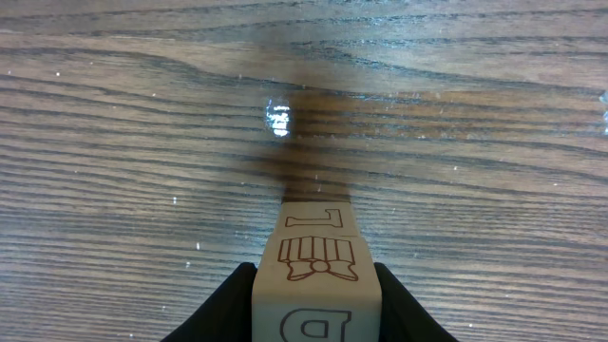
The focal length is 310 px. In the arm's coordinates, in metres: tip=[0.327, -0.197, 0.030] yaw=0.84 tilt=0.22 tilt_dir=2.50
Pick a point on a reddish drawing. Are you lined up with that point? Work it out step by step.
Reddish drawing: pixel (313, 255)
Going straight down, the gripper lands at: (301, 280)
Gap right in the image ~ 0.003 m
Gap up in the image ~ 0.011 m
Image right, in the arm's axes = (cos(yaw), sin(yaw)) = (cos(0.84), sin(0.84)) = (0.667, 0.745)
Image up, in the arm's axes = (-sin(yaw), cos(yaw)) = (-0.745, 0.667)
Move = gap right * image right + gap up * image up = 0.003 * (0.667, 0.745) + 0.011 * (-0.745, 0.667) = (-0.006, 0.010) m
Target = tip + move = (0.327, -0.197) + (-0.006, 0.010) = (0.321, -0.187) m
Distance to move = sqrt((-0.006)**2 + 0.010**2) = 0.012 m
Lined up (within 0.02 m)? 0.012 < 0.02, so yes
